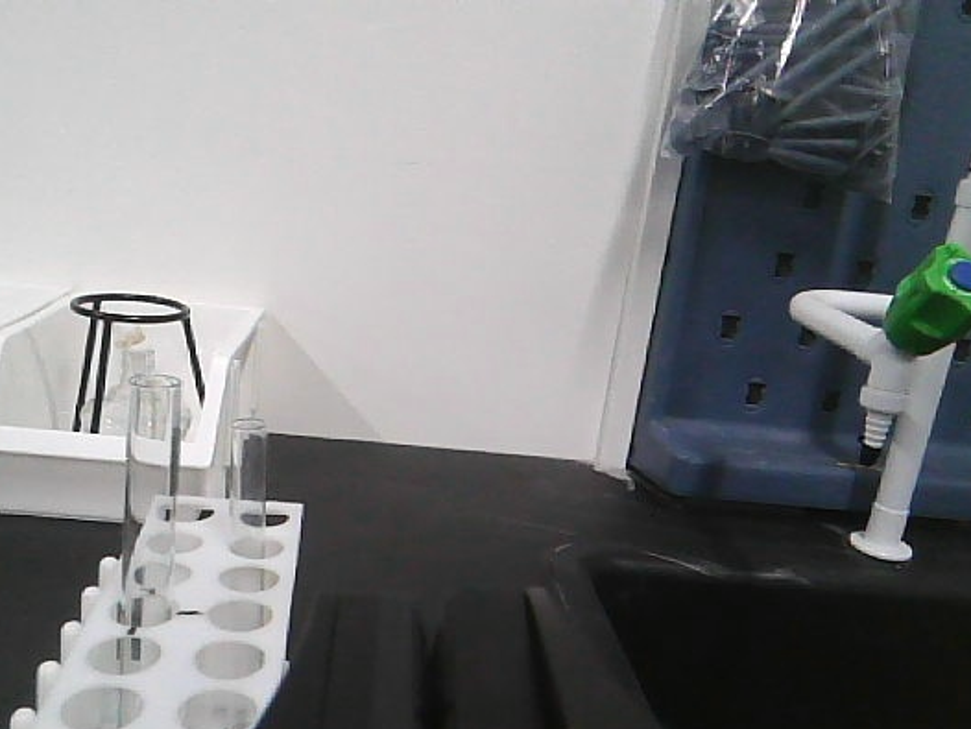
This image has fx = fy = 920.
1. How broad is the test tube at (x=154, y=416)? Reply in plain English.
I'd say 1.7 cm.
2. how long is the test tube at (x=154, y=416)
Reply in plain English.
That's around 8.8 cm.
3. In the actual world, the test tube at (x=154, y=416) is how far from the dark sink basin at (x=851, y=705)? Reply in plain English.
Close to 58.2 cm.
